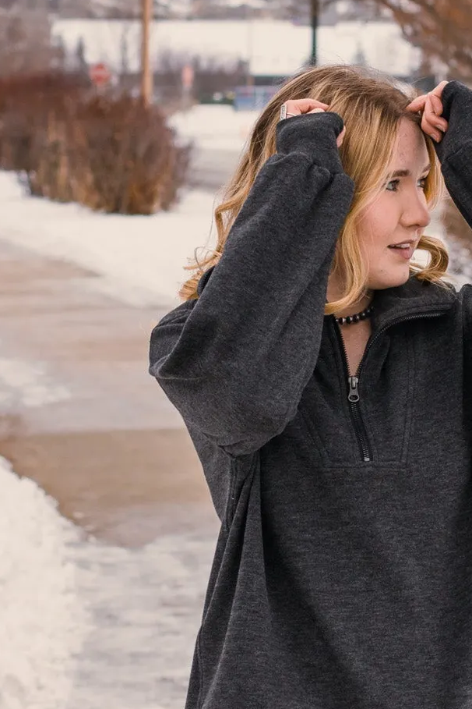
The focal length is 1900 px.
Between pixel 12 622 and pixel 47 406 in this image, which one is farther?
pixel 47 406

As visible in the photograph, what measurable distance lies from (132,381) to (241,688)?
404 inches

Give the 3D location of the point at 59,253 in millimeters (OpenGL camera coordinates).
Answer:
(-1982, 1132, -21482)

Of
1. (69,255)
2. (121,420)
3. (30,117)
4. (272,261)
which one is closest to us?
(272,261)

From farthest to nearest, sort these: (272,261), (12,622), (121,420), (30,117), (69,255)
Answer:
(30,117) > (69,255) > (121,420) > (12,622) > (272,261)

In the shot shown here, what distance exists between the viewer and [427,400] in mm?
2437

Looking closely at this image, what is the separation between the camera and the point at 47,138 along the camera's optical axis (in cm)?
3017

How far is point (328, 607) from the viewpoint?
7.61 ft

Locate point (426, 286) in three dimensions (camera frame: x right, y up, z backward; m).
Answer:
(0.26, 0.09, -2.56)

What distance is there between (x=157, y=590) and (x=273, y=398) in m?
5.33

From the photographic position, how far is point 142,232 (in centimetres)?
2413

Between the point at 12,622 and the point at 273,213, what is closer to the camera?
the point at 273,213

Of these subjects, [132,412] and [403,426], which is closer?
[403,426]

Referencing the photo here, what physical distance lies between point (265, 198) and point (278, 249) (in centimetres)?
7

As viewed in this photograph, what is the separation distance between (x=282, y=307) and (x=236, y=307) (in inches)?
2.2

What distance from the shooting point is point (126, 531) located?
28.0 feet

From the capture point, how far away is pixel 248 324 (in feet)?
7.66

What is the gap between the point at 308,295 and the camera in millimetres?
2375

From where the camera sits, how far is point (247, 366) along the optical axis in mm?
2286

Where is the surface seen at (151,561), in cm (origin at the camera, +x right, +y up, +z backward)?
(-35, -87, -800)

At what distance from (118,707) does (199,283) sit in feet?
12.0

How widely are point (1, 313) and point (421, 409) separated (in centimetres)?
1370

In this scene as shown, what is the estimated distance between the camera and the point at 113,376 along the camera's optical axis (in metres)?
12.8
